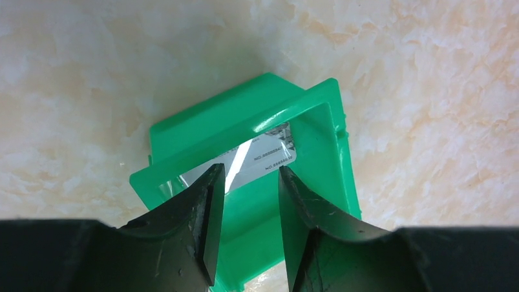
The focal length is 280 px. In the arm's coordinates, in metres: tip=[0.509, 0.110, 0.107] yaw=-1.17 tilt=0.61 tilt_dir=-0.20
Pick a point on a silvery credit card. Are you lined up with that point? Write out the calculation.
Silvery credit card: at (265, 157)
Where the gripper would land if lowered vertically: (211, 124)
Offset right in the image ≈ 0.036 m
Offset up in the image ≈ -0.024 m
Image right, in the arm's axes = (cos(yaw), sin(yaw)) = (cos(-1.17), sin(-1.17)) = (0.390, -0.921)
Image up, in the arm's axes = (-sin(yaw), cos(yaw)) = (0.921, 0.390)
Move = offset right × image right + offset up × image up = 0.036 × (0.390, -0.921) + (-0.024) × (0.921, 0.390) = (-0.008, -0.043) m
New position = tip + move = (0.509, 0.110) + (-0.008, -0.043) = (0.501, 0.067) m
Length of the move = √((-0.008)² + (-0.043)²) = 0.044 m
Lined up (within 0.02 m)? 0.044 ≥ 0.02, so no
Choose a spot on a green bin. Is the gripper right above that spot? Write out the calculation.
Green bin: at (322, 143)
Where the gripper would land if lowered vertically: (211, 124)
Offset right in the image ≈ 0.059 m
Offset up in the image ≈ 0.001 m
Image right, in the arm's axes = (cos(yaw), sin(yaw)) = (cos(-1.17), sin(-1.17)) = (0.390, -0.921)
Image up, in the arm's axes = (-sin(yaw), cos(yaw)) = (0.921, 0.390)
Move = offset right × image right + offset up × image up = 0.059 × (0.390, -0.921) + 0.001 × (0.921, 0.390) = (0.024, -0.054) m
New position = tip + move = (0.509, 0.110) + (0.024, -0.054) = (0.533, 0.056) m
Length of the move = √(0.024² + (-0.054)²) = 0.059 m
Lined up (within 0.02 m)? 0.059 ≥ 0.02, so no
